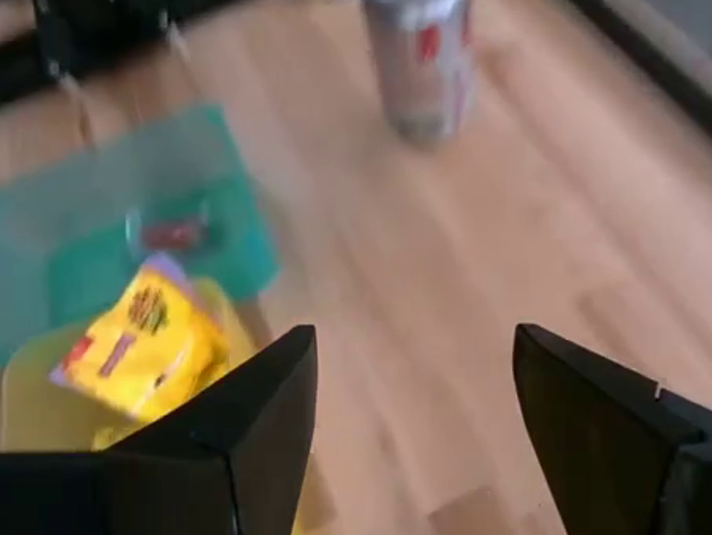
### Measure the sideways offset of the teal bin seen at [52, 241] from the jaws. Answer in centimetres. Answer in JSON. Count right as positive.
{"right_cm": -25.6}

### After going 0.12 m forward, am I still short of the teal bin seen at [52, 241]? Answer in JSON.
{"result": true}

